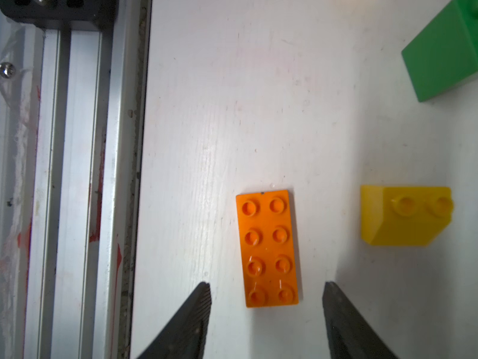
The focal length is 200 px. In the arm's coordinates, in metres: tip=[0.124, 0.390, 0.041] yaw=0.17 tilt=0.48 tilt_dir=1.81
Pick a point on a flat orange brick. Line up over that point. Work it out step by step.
Flat orange brick: pixel (268, 249)
Going straight down, the gripper lands at: (267, 269)
Error right in the picture ≈ 0.000 m
Error up in the picture ≈ 0.011 m
Picture right, in the arm's axes = (cos(yaw), sin(yaw)) = (cos(0.17), sin(0.17)) = (0.986, 0.169)
Picture up, in the arm's axes = (-sin(yaw), cos(yaw)) = (-0.169, 0.986)
Move = error right × picture right + error up × picture up = 0.000 × (0.986, 0.169) + 0.011 × (-0.169, 0.986) = (-0.002, 0.011) m
Target = tip + move = (0.124, 0.390) + (-0.002, 0.011) = (0.122, 0.401) m
Length of the move = √((-0.002)² + 0.011²) = 0.011 m
Lined up to begin with (within 0.02 m)? 0.011 < 0.02, so yes
